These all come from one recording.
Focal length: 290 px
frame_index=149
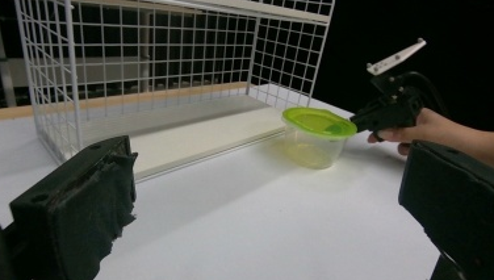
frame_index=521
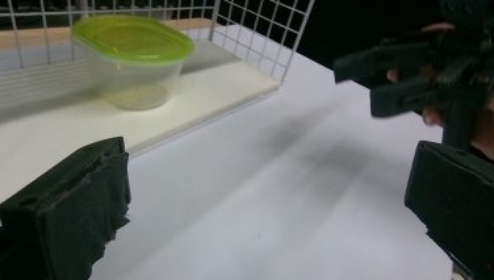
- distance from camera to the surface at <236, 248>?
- 21.0 cm
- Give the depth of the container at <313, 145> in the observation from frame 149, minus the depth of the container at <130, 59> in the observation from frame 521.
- 16.2 cm
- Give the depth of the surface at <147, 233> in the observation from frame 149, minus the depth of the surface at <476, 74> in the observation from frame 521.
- 4.6 cm
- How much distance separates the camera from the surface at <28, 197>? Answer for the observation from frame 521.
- 5.6 cm
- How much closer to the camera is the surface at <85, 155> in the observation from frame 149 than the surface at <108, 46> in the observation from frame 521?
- 16.5 cm
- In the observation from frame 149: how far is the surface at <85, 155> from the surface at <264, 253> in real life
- 21.3 cm
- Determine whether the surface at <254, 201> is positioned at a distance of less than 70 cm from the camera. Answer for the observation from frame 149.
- Yes
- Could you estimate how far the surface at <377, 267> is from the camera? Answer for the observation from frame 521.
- 23.3 cm
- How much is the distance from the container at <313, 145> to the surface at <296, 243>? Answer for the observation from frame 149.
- 16.0 cm
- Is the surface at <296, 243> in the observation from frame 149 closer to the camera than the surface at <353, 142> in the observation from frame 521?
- Yes
